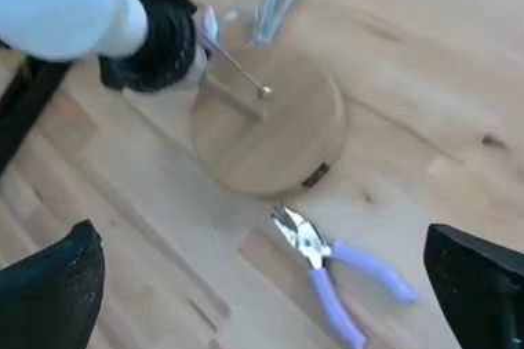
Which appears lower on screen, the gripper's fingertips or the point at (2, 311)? the point at (2, 311)
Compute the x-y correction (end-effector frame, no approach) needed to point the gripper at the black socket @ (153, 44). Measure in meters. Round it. left by 0.06 meters, then up by 0.03 meters
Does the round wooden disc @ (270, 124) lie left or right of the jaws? right
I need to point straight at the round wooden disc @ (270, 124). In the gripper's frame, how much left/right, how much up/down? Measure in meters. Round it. right by 0.03 meters, then down by 0.05 meters
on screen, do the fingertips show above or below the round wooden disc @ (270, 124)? below
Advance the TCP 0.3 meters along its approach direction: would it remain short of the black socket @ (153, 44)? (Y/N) N
